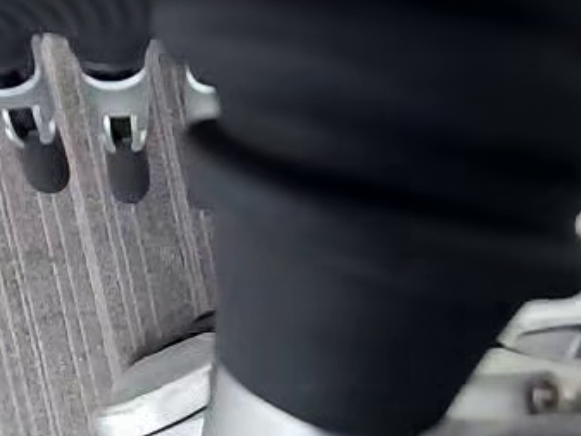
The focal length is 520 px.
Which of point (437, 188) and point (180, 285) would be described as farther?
point (180, 285)

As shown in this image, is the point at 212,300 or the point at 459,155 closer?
the point at 459,155

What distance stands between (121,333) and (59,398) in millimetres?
110

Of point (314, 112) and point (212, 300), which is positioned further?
point (212, 300)

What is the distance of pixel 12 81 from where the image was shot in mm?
118

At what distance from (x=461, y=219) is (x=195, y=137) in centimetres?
3.5

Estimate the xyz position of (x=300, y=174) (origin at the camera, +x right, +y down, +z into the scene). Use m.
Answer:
(0.001, -0.005, 0.062)

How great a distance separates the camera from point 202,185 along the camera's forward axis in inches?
2.70

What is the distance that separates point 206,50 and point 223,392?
0.047m

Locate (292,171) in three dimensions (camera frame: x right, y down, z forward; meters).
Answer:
(0.000, -0.005, 0.063)

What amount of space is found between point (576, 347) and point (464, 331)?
172 millimetres

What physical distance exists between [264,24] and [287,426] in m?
0.051

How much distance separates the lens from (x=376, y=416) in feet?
0.230

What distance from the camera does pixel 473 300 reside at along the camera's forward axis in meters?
0.065

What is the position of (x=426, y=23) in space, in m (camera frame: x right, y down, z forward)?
(0.013, -0.019, 0.056)

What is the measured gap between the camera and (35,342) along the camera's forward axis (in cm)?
58.5

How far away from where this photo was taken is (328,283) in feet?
0.210

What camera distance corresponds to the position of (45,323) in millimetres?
590

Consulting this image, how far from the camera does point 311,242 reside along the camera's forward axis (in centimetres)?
6.3

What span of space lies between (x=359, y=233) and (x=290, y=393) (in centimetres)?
2.5

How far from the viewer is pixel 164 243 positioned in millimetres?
629
